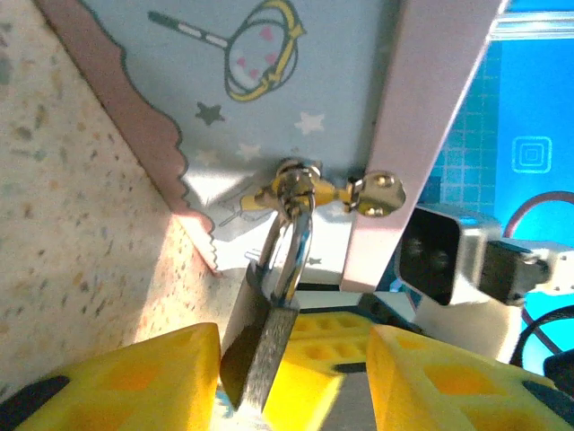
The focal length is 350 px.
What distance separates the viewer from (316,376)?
0.121 metres

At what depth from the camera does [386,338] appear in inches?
3.19

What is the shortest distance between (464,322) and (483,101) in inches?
27.86

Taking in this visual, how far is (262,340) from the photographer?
0.076m

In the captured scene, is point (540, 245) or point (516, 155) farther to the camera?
point (516, 155)

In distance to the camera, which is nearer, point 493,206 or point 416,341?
point 416,341

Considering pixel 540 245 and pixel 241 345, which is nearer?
pixel 241 345

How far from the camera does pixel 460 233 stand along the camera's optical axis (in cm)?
15.5

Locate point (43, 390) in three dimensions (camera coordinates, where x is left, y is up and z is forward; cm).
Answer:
(4.4, -3.2, 6.3)

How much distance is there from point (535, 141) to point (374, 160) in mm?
817

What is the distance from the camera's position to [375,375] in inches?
3.36

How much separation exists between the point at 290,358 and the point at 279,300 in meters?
0.060

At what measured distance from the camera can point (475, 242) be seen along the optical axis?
0.503 ft

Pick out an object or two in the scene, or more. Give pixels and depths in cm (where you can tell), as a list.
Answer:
- padlock (256,345): 7.6 cm
- tin (296,81)
- silver shackle (295,237)

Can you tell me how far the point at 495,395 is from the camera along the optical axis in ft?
0.198

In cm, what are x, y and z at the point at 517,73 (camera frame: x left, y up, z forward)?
(-48.0, 29.4, 71.8)

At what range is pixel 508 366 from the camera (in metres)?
0.069

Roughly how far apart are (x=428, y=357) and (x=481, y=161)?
2.526ft
